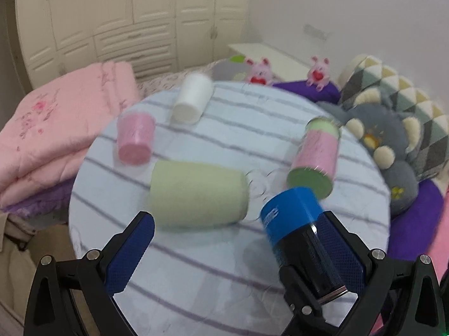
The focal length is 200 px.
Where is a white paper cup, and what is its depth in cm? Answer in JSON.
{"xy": [191, 100], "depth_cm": 32.8}
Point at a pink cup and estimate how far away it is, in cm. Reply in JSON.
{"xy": [134, 141], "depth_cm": 25.2}
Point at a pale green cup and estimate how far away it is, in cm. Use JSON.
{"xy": [197, 195], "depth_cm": 19.1}
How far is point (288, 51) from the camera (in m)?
1.43
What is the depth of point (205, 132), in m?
0.34
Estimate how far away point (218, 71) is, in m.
1.25
